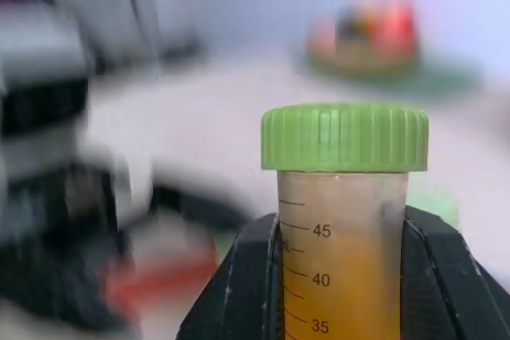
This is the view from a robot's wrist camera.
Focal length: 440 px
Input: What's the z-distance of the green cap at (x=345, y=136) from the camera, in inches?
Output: 3.2 in, roughly.
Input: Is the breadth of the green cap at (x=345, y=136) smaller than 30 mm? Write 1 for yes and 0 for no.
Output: 1
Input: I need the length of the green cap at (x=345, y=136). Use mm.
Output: 34 mm.
